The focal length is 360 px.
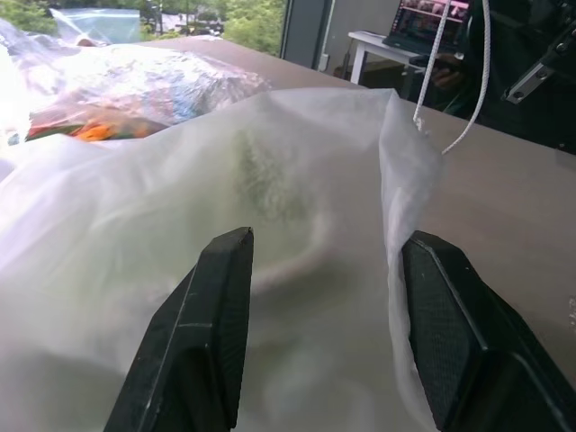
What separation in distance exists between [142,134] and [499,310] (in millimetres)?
269

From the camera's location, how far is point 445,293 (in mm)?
70

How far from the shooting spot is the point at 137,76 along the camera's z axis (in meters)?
0.369

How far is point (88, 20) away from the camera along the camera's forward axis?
74.8 centimetres

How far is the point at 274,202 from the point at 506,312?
9.0 centimetres

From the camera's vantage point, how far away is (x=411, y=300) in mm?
84

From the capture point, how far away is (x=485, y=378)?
0.061 m

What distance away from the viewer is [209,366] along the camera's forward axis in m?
0.061

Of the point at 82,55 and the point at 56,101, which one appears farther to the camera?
the point at 82,55

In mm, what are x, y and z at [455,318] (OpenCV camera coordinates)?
(31, 19, 65)

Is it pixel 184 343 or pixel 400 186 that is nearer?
pixel 184 343

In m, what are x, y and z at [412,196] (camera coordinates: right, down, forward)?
(0.034, -0.006, 0.097)

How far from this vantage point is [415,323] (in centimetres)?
8.1

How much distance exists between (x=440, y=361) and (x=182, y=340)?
0.162 feet

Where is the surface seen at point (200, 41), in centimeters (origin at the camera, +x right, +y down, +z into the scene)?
(-15.9, -32.4, 65.4)

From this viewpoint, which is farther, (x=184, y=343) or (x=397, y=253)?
(x=397, y=253)

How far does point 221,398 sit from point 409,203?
0.066 m

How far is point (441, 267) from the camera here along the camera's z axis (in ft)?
0.239

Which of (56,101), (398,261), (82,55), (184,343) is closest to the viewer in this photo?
(184,343)

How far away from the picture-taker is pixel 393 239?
92 millimetres

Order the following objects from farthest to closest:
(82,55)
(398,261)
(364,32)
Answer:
(364,32) > (82,55) > (398,261)

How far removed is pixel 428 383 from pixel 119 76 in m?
0.393
